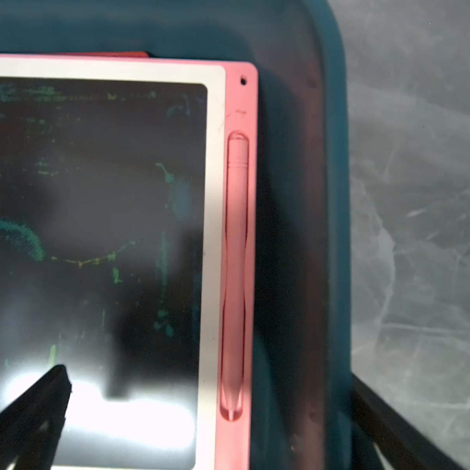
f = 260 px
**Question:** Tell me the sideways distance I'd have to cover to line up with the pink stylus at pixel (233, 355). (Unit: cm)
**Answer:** My estimate is 1.5 centimeters right.

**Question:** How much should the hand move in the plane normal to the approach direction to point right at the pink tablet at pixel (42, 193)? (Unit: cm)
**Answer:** It's 7.2 centimeters left and 4.8 centimeters up in the gripper's frame.

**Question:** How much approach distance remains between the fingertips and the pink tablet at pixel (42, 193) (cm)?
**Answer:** Approximately 5.1 centimeters.

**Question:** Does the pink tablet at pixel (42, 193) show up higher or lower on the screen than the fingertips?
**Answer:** In the picture, the pink tablet at pixel (42, 193) appears higher than the fingertips.

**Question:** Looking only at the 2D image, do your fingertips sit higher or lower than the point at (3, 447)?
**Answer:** The fingertips are higher in the 2D image.

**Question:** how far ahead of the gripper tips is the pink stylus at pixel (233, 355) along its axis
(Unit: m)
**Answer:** It's 0.018 meters.

